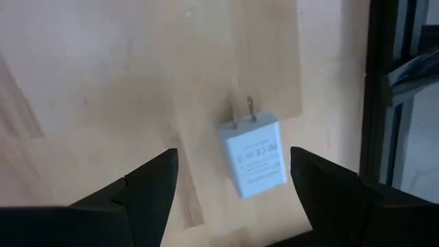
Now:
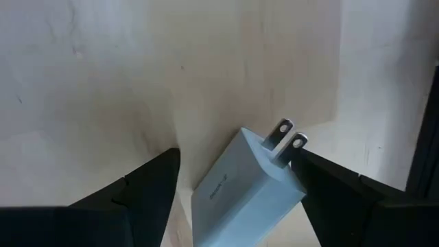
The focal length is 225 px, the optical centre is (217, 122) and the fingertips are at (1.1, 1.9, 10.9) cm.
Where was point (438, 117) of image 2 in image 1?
[370, 111]
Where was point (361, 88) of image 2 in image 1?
[317, 92]
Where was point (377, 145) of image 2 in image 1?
[334, 133]
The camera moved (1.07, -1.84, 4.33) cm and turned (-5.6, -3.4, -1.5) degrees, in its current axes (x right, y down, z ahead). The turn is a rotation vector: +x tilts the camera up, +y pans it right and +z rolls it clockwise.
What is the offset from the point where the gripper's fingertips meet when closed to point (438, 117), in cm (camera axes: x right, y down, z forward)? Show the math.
In image 1: (370, 111)
Lens distortion: small
With the camera's turn undone = (370, 111) rotated by (5.6, 3.4, 1.5) degrees = (392, 92)
Disparity in x = 392 − 438 = -46 px
Pixels from centre = 392 − 217 = 175 px
Depth = (focal length × move right − pixels from centre × move ahead) ÷ disparity = (225 × 1.07 − 175 × 4.33) ÷ (-46) = (240.75 − 757.75) ÷ (-46) = -517 ÷ (-46) = 11.2 cm
Right of the camera = (x − centre x) × depth ÷ focal length = (438 − 217) × 11.2 ÷ 225 = 11.0 cm
Down from the camera = (y − centre y) × depth ÷ focal length = (117 − 122) × 11.2 ÷ 225 = -0.2 cm
Offset = (right, down, depth) − fingertips = (11.0, -0.2, 11.2) − (1.1, 1.9, 10.9) = (9.9, -2.1, 0.3) cm
If I closed now, would that point be between the fingertips? no
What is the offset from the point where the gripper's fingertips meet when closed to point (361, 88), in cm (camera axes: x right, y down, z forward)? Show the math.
In image 1: (317, 92)
Lens distortion: small
With the camera's turn undone = (317, 92) rotated by (5.6, 3.4, 1.5) degrees = (337, 71)
Disparity in x = 337 − 361 = -24 px
Pixels from centre = 337 − 217 = 120 px
Depth = (focal length × move right − pixels from centre × move ahead) ÷ disparity = (225 × 1.07 − 120 × 4.33) ÷ (-24) = (240.75 − 519.6) ÷ (-24) = -278.85 ÷ (-24) = 11.6 cm
Right of the camera = (x − centre x) × depth ÷ focal length = (361 − 217) × 11.6 ÷ 225 = 7.4 cm
Down from the camera = (y − centre y) × depth ÷ focal length = (88 − 122) × 11.6 ÷ 225 = -1.8 cm
Offset = (right, down, depth) − fingertips = (7.4, -1.8, 11.6) − (1.1, 1.9, 10.9) = (6.3, -3.7, 0.7) cm
If I closed now, would that point be between the fingertips? no
